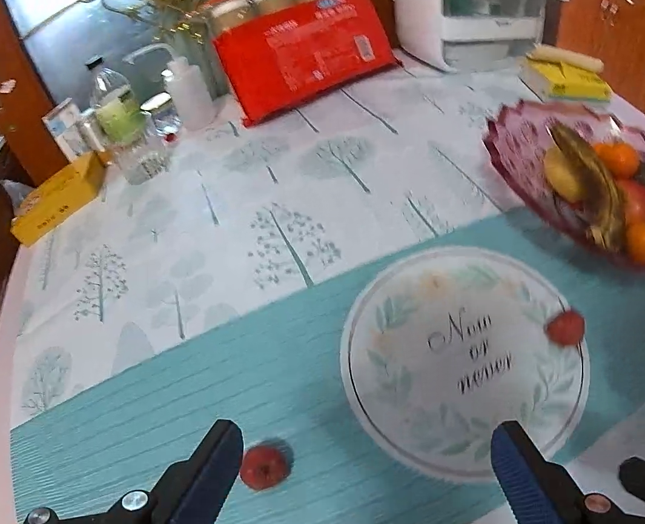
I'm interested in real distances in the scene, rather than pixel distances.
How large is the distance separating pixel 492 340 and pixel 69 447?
0.400 m

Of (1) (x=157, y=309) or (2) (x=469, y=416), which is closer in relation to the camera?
(2) (x=469, y=416)

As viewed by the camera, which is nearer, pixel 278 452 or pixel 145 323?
pixel 278 452

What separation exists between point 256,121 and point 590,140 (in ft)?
1.496

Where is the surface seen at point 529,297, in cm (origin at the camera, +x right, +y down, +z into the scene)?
(17.5, 2.5, 28.1)

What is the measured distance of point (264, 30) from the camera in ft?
1.503

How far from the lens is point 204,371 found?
0.963 feet

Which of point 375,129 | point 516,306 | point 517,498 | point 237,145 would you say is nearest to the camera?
point 517,498

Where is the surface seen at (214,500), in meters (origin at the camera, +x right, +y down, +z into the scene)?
(-0.031, 0.062, 0.082)

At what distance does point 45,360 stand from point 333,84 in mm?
550

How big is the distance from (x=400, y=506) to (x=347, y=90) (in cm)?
57.4

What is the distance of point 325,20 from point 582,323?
531 mm

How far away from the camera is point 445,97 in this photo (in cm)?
51.3

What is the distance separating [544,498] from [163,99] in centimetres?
68.1

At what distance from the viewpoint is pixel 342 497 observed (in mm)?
213

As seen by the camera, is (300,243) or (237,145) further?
(237,145)

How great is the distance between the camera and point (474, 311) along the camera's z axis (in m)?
0.283

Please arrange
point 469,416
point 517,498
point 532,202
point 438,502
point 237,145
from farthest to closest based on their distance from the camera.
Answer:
point 237,145
point 532,202
point 469,416
point 438,502
point 517,498

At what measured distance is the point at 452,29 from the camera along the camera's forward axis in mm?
490

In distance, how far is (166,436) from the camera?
0.859ft

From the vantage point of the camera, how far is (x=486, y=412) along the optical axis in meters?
0.230

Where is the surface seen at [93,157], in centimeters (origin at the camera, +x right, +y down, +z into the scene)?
(-39.7, -19.8, 54.3)

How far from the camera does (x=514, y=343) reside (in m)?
0.259
